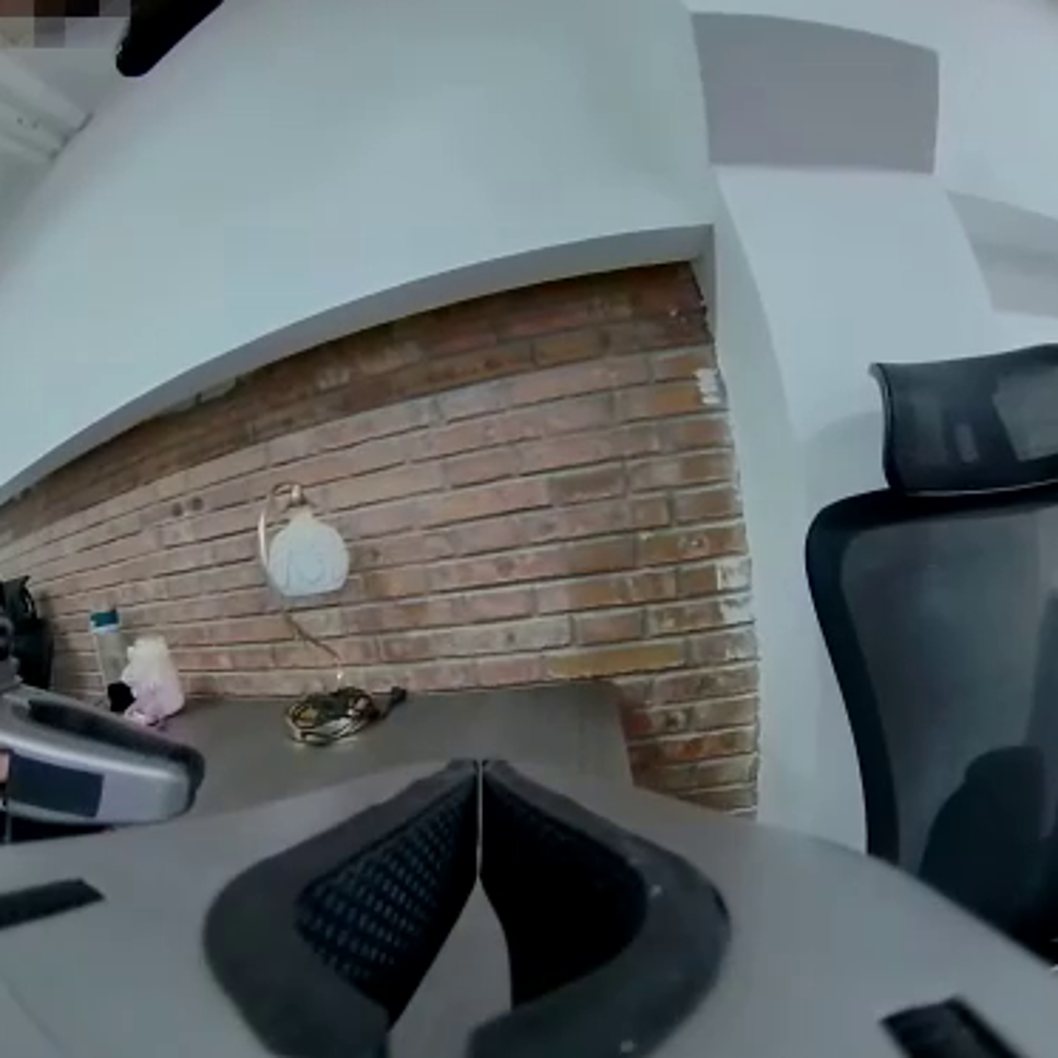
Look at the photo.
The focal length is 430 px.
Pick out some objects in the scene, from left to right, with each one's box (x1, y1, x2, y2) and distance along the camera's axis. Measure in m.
clear plastic bottle: [91, 607, 128, 689], 0.832 m
pink plush toy: [122, 635, 184, 726], 0.717 m

